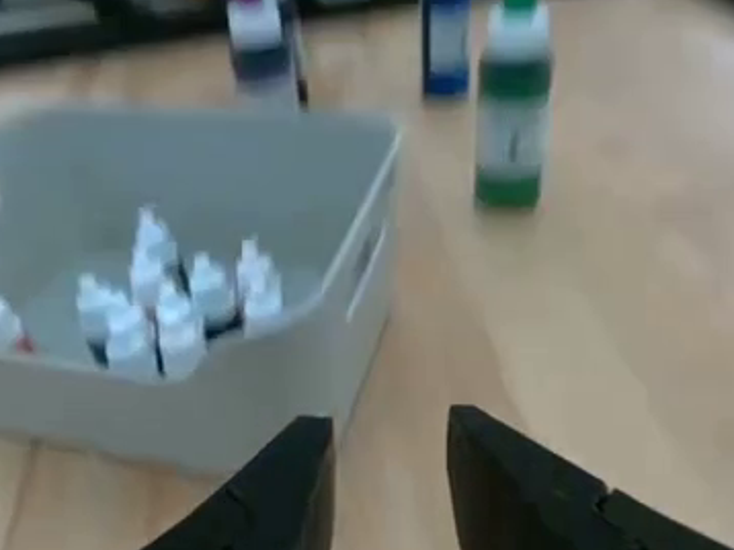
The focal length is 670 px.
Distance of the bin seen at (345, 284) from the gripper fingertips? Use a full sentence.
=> Measured from the fingertips, the bin seen at (345, 284) is 0.105 meters away.
